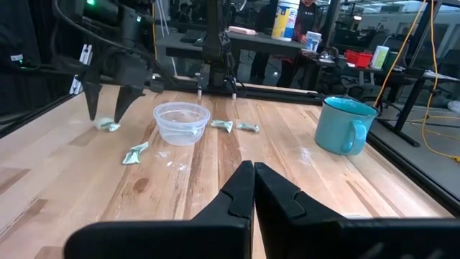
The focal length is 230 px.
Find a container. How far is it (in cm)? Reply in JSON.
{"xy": [177, 111], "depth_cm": 49.6}
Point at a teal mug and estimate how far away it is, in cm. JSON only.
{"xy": [347, 117], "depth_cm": 44.7}
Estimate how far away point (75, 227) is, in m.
0.256
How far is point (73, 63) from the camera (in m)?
0.356
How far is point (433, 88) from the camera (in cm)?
266.9
